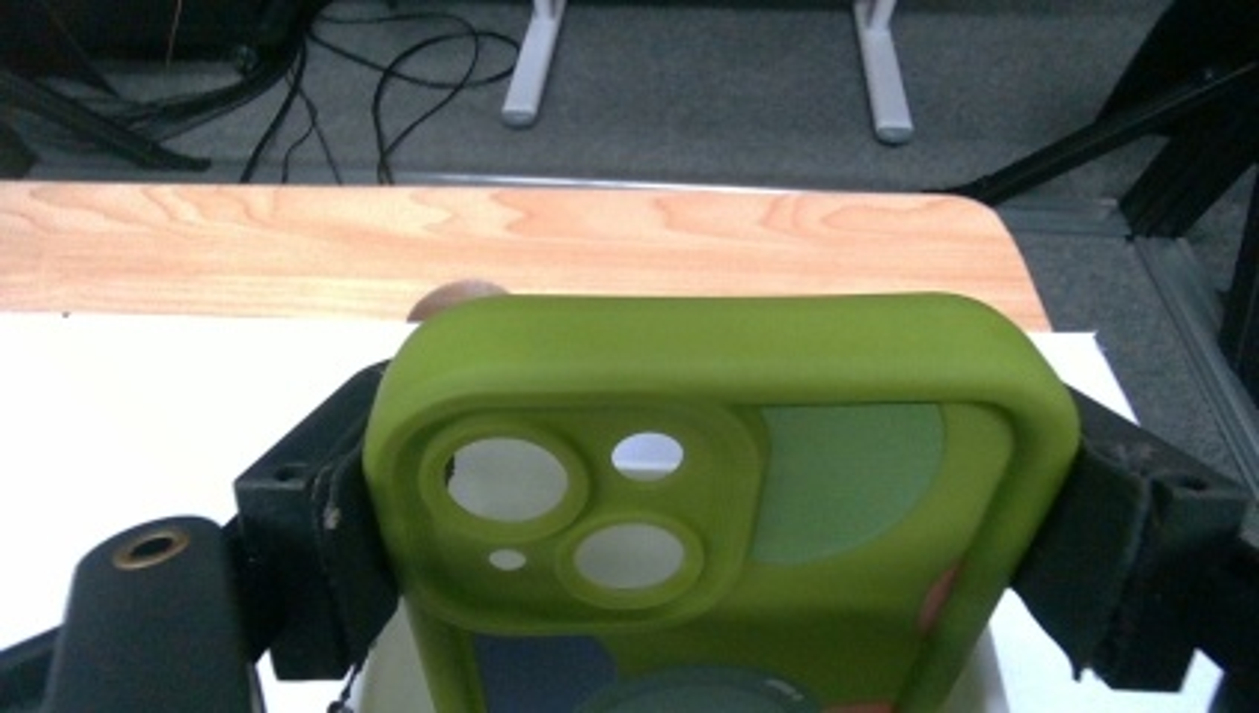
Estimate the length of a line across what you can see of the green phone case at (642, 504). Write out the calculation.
Real size: about 7.6 cm
Opposite edges: (378, 506), (1049, 501)
Size in pixels = sqrt((1049 - 378)^2 + (506 - 501)^2) = 671 px
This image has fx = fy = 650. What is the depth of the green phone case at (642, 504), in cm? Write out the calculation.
Distance from the camera = focal length * real size / size in pixels = 650 * 7.6 / 671 = 7.4 cm
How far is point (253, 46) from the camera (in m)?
1.376
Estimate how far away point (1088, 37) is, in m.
1.520
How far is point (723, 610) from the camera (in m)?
0.083
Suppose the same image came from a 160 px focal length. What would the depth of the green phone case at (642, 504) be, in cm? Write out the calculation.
Distance from the camera = focal length * real size / size in pixels = 160 * 7.6 / 671 = 1.8 cm
